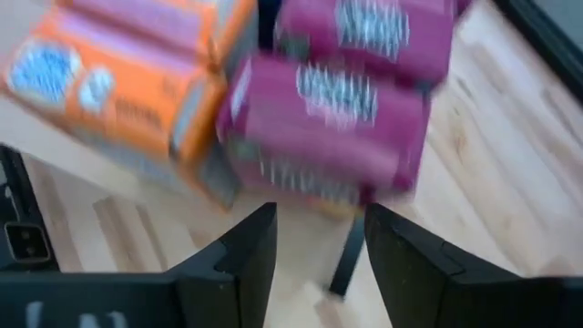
Input: I want to know how far the surface at (456, 252) is from the surface at (493, 185).
Output: 15.5 in
Input: How far is it from the surface at (312, 258) over to the surface at (356, 90)?
Output: 5.4 in
Input: Can you tell me whether the surface at (398, 245) or the surface at (356, 90) is closer to the camera?
Output: The surface at (398, 245)
Input: Nearer to camera: the surface at (456, 252), or the surface at (47, 61)?
Output: The surface at (456, 252)
Input: What's the camera's distance to the surface at (312, 258)?
Output: 8.3 in
Input: I need to know which of the surface at (210, 224) and the surface at (493, 185) is farther from the camera.
Output: The surface at (493, 185)
Input: Estimate how far the surface at (398, 245) lies from the surface at (47, 61) in the physical scene.
Output: 5.0 in
